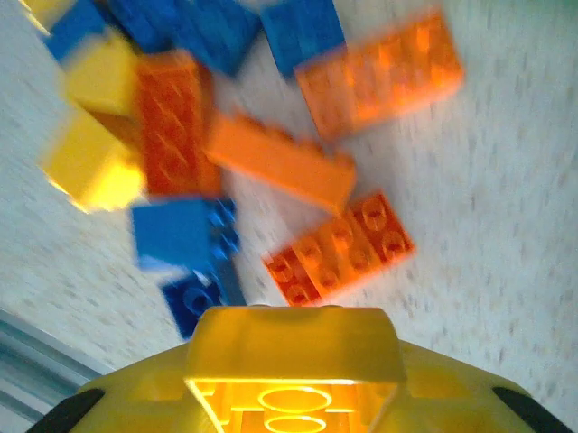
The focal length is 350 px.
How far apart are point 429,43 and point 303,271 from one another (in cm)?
11.0

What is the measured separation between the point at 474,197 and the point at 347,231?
6.3 cm

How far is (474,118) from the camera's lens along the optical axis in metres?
0.160

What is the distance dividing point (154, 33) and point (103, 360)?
0.188 meters

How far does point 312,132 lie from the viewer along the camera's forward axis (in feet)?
0.573

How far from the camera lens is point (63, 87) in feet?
0.542

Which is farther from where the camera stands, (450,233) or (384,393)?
(450,233)

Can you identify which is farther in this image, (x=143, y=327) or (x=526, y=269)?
(x=143, y=327)

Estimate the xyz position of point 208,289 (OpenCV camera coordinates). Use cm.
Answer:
(-4.0, 3.4, 17.2)

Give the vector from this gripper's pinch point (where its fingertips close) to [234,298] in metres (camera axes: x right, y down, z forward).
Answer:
(-0.029, 0.004, 0.083)

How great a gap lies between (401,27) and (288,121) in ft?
0.210

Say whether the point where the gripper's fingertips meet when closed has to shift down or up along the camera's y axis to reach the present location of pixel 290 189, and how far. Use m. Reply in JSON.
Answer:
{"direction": "up", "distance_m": 0.047}

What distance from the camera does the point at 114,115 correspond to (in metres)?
0.166

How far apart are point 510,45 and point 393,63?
56 millimetres

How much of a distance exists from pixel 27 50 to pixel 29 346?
0.598ft

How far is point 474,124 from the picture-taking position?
6.29 inches

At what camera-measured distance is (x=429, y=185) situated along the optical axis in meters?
0.166

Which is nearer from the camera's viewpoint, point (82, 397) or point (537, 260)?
point (82, 397)

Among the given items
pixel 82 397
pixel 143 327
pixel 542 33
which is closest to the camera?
pixel 82 397

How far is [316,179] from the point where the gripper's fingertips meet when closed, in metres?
0.074

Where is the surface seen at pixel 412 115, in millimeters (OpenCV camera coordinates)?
(57, -49, 165)

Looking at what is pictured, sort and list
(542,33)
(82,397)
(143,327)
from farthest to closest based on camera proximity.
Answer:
(143,327)
(542,33)
(82,397)

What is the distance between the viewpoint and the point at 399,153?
16.8 cm

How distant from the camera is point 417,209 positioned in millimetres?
169

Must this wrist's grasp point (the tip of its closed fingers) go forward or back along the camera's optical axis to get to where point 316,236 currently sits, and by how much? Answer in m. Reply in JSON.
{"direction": "forward", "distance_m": 0.068}

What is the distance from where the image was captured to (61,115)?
202mm

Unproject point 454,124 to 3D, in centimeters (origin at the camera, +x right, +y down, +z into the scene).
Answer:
(7.6, -4.4, 16.2)
